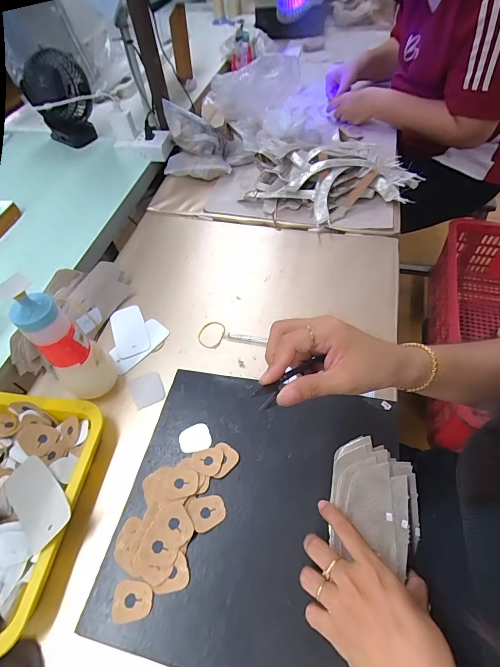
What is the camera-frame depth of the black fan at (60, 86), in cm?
81.8
